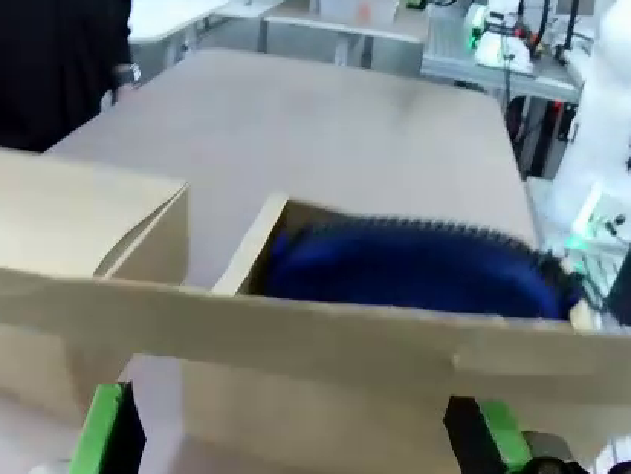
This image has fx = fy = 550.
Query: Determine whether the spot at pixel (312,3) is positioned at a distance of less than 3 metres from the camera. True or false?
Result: True.
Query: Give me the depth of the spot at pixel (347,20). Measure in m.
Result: 1.991 metres.
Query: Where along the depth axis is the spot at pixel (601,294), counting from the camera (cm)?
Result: 76.1 centimetres.
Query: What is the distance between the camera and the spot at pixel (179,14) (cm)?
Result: 142.8 centimetres.
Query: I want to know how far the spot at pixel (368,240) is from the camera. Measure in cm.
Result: 37.4 centimetres.
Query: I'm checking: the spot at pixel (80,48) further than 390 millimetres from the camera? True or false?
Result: True.
